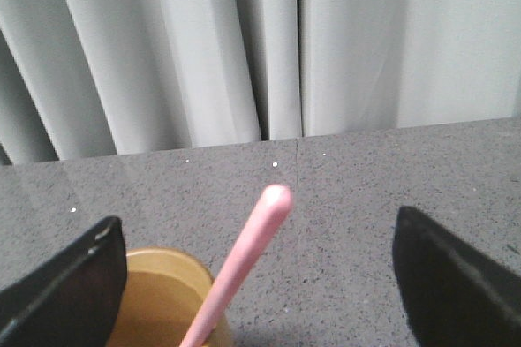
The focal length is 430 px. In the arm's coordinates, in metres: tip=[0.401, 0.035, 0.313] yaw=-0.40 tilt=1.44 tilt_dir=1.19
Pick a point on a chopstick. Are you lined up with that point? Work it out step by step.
Chopstick: at (242, 262)
Spot straight below the gripper: (266, 244)
Error right in the image ~ -0.011 m
Error up in the image ~ 0.011 m (as if seen from straight overhead; perspective puts the point's pixel below the landing spot)
Image right, in the arm's axes = (cos(yaw), sin(yaw)) = (cos(-0.40), sin(-0.40)) = (0.921, -0.389)
Image up, in the arm's axes = (-sin(yaw), cos(yaw)) = (0.389, 0.921)
Move = error right * image right + error up * image up = -0.011 * (0.921, -0.389) + 0.011 * (0.389, 0.921) = (-0.006, 0.014) m
Target = tip + move = (0.401, 0.035) + (-0.006, 0.014) = (0.395, 0.049) m
Distance to move = sqrt((-0.006)**2 + 0.014**2) = 0.015 m
Lined up (within 0.02 m)? 0.015 < 0.02, so yes
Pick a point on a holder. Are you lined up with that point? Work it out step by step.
Holder: at (162, 298)
Spot straight below the gripper: (266, 244)
Error right in the image ~ -0.071 m
Error up in the image ~ 0.069 m (as if seen from straight overhead; perspective puts the point's pixel below the landing spot)
Image right, in the arm's axes = (cos(yaw), sin(yaw)) = (cos(-0.40), sin(-0.40)) = (0.921, -0.389)
Image up, in the arm's axes = (-sin(yaw), cos(yaw)) = (0.389, 0.921)
Move = error right * image right + error up * image up = -0.071 * (0.921, -0.389) + 0.069 * (0.389, 0.921) = (-0.039, 0.091) m
Target = tip + move = (0.401, 0.035) + (-0.039, 0.091) = (0.362, 0.126) m
Distance to move = sqrt((-0.039)**2 + 0.091**2) = 0.099 m
Lined up (within 0.02 m)? 0.099 >= 0.02, so no
